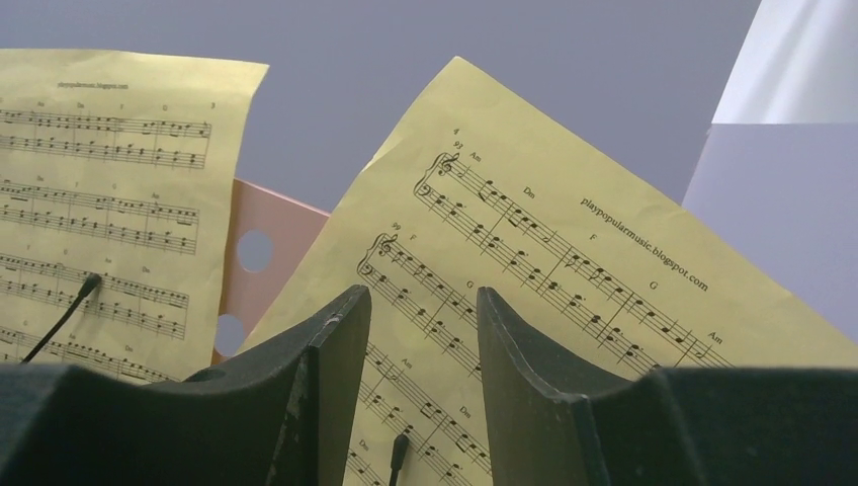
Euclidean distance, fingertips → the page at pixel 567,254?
approx. 6.1 centimetres
